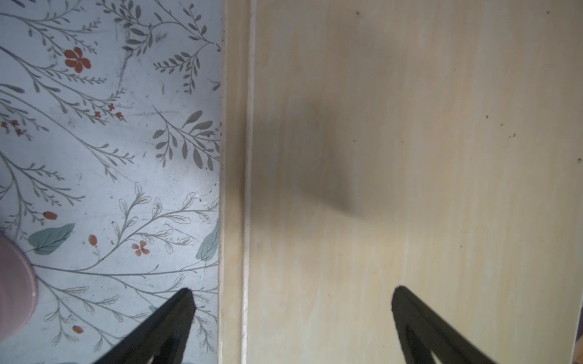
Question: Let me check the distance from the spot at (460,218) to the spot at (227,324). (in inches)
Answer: My estimate is 6.6 inches.

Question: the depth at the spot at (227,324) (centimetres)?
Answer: That's 12.0 centimetres.

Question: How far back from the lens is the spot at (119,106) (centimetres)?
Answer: I'd estimate 14.2 centimetres.

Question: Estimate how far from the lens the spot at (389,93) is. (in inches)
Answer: About 4.9 inches from the camera.

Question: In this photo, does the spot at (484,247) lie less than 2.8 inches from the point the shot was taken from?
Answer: no

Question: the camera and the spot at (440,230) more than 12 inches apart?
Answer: no

